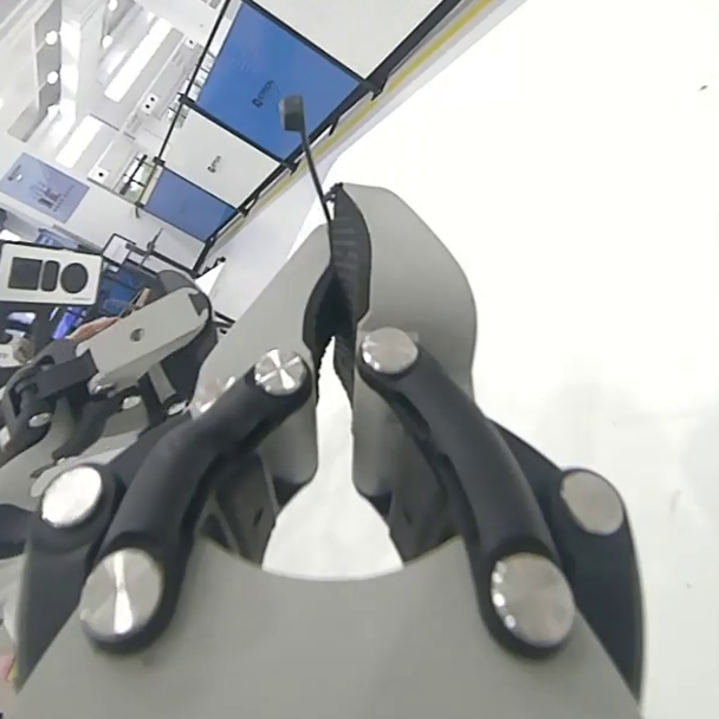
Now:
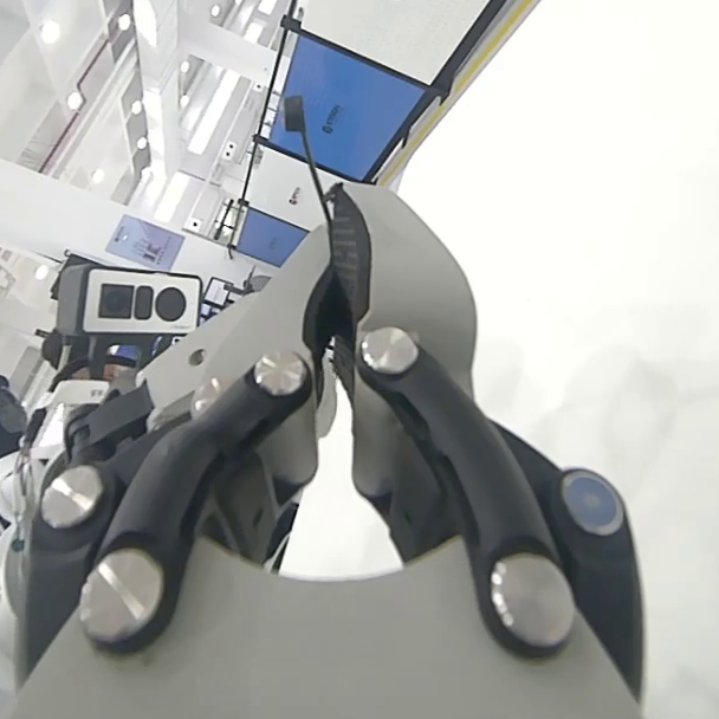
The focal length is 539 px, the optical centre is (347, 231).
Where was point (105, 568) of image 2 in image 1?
on the gripper
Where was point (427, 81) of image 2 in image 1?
[363, 74]
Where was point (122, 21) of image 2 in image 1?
out of view
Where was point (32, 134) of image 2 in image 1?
out of view
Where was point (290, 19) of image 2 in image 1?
out of view
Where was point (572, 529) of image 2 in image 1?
on the gripper
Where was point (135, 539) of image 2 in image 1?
on the gripper
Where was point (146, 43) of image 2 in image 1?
out of view
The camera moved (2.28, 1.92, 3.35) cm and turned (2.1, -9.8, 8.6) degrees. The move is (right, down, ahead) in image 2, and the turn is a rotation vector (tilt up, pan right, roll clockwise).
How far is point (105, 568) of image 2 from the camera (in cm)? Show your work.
Match in image 1: it moves with the camera, so can't triangulate
Depth ≈ 6.2 cm
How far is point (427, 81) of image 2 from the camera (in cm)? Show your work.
Match in image 1: (363, 74)
Lens distortion: small
Without the rotation = (363, 74) rotated by (-2.1, 9.8, -8.6) degrees = (433, 85)
Disparity in x = 433 − 427 = 6 px, too small to triangulate
Depth ≈ 319.9 cm
